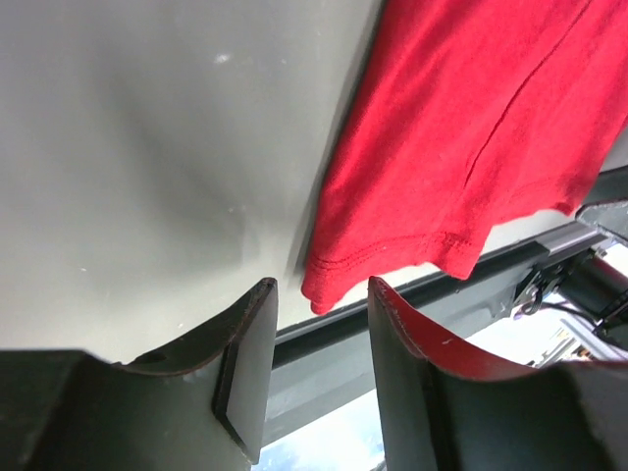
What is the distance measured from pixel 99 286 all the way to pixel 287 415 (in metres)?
0.212

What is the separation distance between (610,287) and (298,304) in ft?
1.269

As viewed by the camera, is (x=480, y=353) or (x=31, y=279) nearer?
(x=480, y=353)

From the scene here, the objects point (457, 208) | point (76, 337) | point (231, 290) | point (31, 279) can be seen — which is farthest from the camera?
point (457, 208)

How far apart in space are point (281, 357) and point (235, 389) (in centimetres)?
16.4

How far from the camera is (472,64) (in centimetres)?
14.2

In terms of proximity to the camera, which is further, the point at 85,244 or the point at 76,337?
the point at 76,337

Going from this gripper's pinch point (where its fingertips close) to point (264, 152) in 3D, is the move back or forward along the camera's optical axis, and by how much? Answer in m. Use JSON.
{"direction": "back", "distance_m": 0.024}

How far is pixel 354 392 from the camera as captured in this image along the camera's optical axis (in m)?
0.342

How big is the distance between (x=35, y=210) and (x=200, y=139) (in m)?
0.047

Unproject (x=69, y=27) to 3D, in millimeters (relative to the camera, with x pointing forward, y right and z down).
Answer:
(79, -52, -43)

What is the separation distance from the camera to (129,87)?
0.301ft

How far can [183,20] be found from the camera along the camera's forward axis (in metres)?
0.088

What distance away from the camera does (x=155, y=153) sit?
10.7cm

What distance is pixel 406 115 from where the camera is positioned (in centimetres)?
13.8

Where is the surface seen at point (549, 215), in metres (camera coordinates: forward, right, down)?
(0.332, 0.201, -0.018)

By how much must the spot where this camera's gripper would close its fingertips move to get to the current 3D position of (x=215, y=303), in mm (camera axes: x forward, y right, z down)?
(17, -46, 10)

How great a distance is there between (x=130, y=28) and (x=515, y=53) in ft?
0.456

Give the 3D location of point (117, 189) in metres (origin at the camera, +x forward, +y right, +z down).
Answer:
(0.108, -0.057, -0.013)

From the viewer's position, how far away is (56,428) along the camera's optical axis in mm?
34

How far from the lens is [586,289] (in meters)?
0.425

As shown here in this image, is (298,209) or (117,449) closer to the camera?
(117,449)

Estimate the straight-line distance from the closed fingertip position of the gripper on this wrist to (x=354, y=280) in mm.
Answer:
49

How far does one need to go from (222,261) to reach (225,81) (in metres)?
0.071

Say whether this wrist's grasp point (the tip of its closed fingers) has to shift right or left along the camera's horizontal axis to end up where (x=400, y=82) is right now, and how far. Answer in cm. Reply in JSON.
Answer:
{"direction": "right", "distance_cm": 2.7}

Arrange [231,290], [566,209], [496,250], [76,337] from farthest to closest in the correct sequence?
[496,250] → [566,209] → [231,290] → [76,337]

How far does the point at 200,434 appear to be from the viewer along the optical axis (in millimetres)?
63
